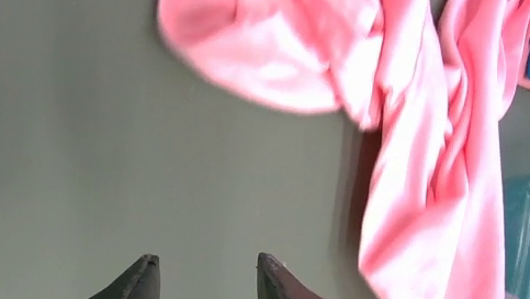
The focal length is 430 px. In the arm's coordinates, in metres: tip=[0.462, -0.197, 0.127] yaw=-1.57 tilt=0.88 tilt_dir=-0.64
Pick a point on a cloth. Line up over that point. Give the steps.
Cloth: pixel (302, 28)
Going straight down, the gripper lands at: (97, 214)
Offset right in the picture: about 0.123 m
Offset up in the picture: about 0.104 m
Picture right, in the arm's axes = (cos(yaw), sin(yaw)) = (cos(-1.57), sin(-1.57)) = (0.001, -1.000)
Picture up, in the arm's axes = (-sin(yaw), cos(yaw)) = (1.000, 0.001)
Move = offset right * picture right + offset up * picture up = 0.123 * (0.001, -1.000) + 0.104 * (1.000, 0.001) = (0.104, -0.123) m
Target = tip + move = (0.462, -0.197) + (0.104, -0.123) = (0.566, -0.320) m
Distance to move = sqrt(0.104^2 + (-0.123)^2) = 0.161 m
Lined up to begin with (within 0.02 m)? 0.161 >= 0.02, so no
